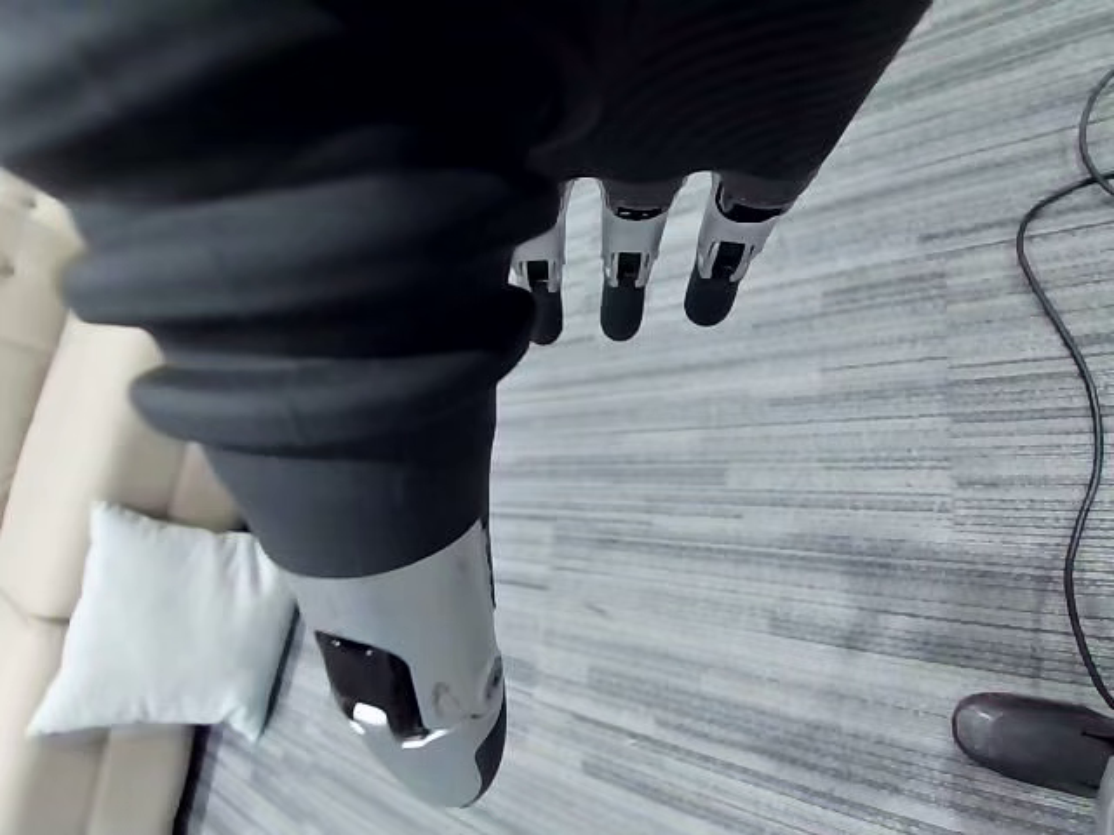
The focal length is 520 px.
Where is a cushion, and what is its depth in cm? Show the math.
Position in the image: (180, 625)
Edge pixels: (147, 722), (198, 528)
Size in the image = √((198 - 147)² + (722 - 528)²) = 201 px
Actual size ≈ 37.9 cm
Depth = focal length · actual size / size in the image = 520 · 37.9 / 201 = 98.0 cm
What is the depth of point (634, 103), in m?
0.062
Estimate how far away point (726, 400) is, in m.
0.688
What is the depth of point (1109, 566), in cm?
45.6
